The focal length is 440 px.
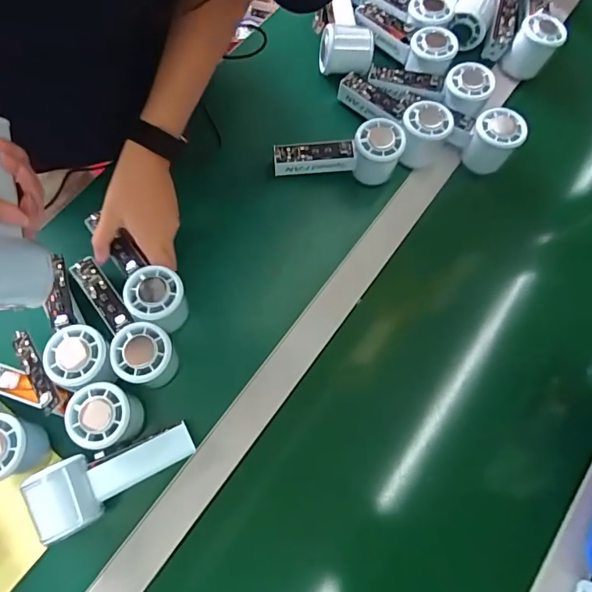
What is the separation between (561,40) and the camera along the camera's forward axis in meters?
0.60

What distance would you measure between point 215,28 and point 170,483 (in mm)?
431

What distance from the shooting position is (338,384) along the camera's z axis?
1136 mm

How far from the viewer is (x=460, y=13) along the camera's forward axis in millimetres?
611

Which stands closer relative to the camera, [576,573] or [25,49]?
[25,49]

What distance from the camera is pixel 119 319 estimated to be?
421 mm

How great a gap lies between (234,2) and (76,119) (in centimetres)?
19.3

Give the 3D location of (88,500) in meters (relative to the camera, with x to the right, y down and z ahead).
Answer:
(-0.186, 0.183, 0.377)

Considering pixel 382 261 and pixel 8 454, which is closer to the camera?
pixel 8 454

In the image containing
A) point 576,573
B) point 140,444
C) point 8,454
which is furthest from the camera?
point 576,573

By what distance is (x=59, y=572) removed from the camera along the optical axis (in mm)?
386

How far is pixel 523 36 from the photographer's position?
61.1cm

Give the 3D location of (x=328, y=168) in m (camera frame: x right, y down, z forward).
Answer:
(0.037, -0.154, 0.538)

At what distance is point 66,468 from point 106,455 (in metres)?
0.04

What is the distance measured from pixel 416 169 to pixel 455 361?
633mm

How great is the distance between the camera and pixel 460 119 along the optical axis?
0.57 m

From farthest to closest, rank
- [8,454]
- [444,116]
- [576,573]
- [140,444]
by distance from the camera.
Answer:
[444,116] → [576,573] → [140,444] → [8,454]

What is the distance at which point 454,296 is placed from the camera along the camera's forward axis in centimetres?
111.6

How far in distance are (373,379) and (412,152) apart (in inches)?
26.29

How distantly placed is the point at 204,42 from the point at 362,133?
0.20m

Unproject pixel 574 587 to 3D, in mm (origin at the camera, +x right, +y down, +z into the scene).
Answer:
(270, 286, 452)

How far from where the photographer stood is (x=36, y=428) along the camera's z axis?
0.41m

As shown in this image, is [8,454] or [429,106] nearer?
[8,454]
